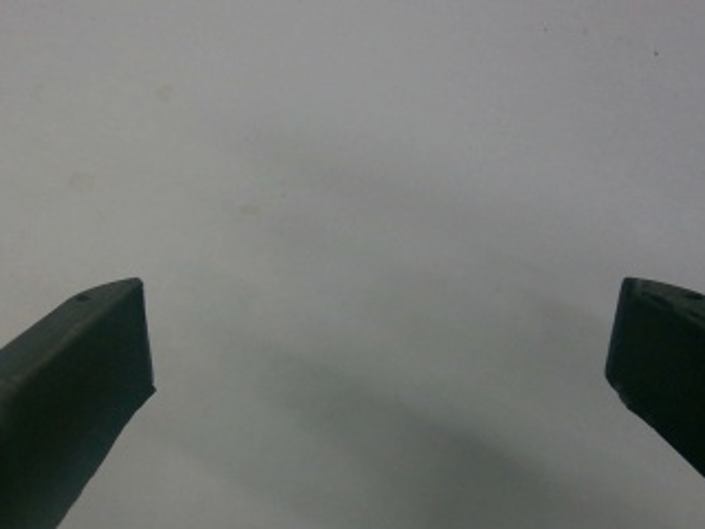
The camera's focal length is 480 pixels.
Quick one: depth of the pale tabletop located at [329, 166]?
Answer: 15.9 cm.
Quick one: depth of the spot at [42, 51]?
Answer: 17.6 cm.
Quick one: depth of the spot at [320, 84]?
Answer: 17.1 cm.
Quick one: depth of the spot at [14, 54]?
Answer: 17.6 cm.
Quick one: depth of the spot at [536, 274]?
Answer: 14.5 cm.
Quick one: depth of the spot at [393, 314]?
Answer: 14.0 cm.
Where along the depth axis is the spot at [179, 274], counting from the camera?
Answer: 14.4 cm.
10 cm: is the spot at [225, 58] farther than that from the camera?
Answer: Yep.
